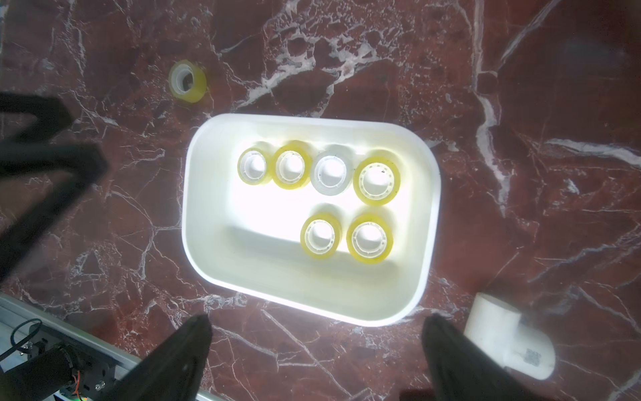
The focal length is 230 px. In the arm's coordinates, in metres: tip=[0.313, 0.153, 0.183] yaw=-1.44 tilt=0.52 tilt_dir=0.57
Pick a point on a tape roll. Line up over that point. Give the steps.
Tape roll: pixel (188, 81)
Going straight down, the gripper lands at: (349, 247)
Gap right in the picture ~ -0.223 m
Gap up in the picture ~ 0.200 m
Picture right, in the arm's axes = (cos(yaw), sin(yaw)) = (cos(-1.44), sin(-1.44)) = (0.130, -0.991)
Picture up, in the arm's axes = (-sin(yaw), cos(yaw)) = (0.991, 0.130)
Move = gap right * picture right + gap up * picture up = -0.223 * (0.130, -0.991) + 0.200 * (0.991, 0.130) = (0.169, 0.247) m
Target = tip + move = (0.313, 0.153) + (0.169, 0.247) = (0.482, 0.400) m
Length of the move = sqrt(0.169**2 + 0.247**2) = 0.299 m
Already lined up (within 0.02 m)? 0.299 >= 0.02, so no
